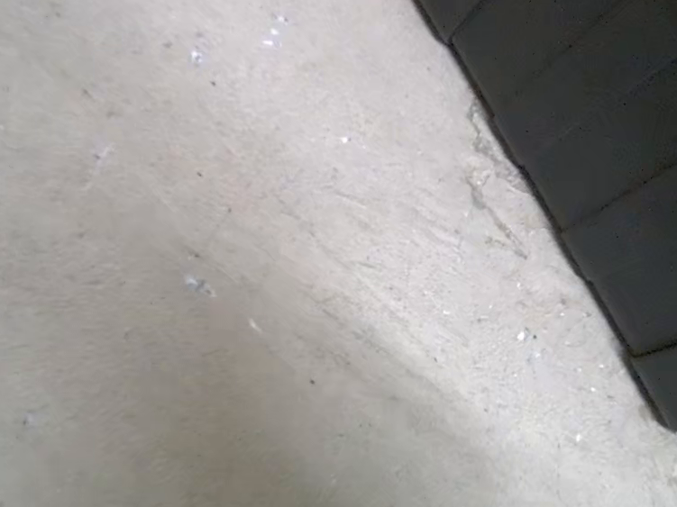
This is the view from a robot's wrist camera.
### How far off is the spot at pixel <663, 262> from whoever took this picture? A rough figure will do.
0.16 m

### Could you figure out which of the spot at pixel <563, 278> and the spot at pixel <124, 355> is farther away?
the spot at pixel <563, 278>

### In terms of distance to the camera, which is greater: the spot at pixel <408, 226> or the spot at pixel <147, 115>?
the spot at pixel <408, 226>

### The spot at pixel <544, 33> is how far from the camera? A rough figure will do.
0.16 m

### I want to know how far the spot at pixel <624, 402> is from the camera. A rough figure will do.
0.18 m

